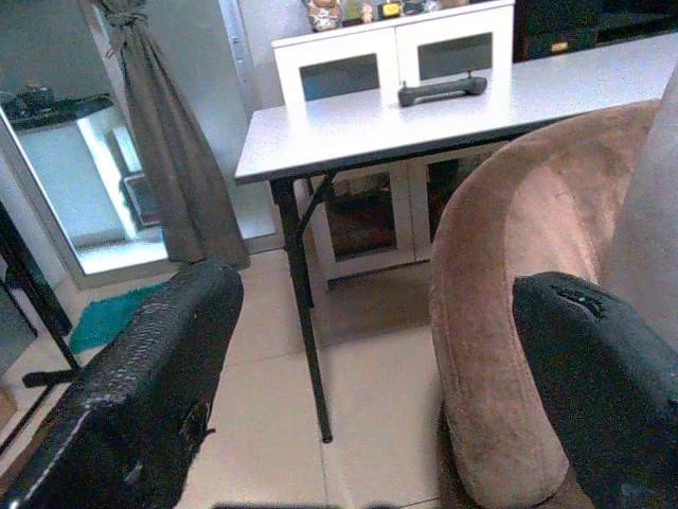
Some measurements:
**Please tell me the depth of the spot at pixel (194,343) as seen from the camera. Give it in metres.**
0.073 metres.

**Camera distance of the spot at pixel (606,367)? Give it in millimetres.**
70 millimetres.

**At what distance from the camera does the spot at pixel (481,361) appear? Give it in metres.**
0.458 metres.

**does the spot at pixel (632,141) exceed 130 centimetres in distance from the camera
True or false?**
False.

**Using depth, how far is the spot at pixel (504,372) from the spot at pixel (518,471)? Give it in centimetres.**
10.8 centimetres.

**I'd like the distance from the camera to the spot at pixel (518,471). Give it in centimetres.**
45.9 centimetres.

